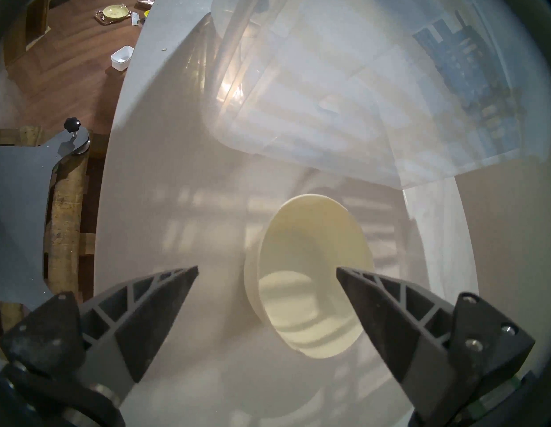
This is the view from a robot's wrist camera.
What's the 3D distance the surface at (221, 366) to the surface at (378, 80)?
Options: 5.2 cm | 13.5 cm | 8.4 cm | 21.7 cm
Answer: 21.7 cm
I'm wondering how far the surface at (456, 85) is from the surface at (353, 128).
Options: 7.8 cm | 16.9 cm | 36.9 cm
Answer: 7.8 cm
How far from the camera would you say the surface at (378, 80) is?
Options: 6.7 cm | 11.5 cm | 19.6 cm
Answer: 11.5 cm
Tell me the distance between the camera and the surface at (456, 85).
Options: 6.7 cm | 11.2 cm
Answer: 11.2 cm
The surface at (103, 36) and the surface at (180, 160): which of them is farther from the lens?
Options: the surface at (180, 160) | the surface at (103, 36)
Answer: the surface at (103, 36)
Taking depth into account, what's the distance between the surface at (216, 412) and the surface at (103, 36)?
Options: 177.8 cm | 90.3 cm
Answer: 177.8 cm
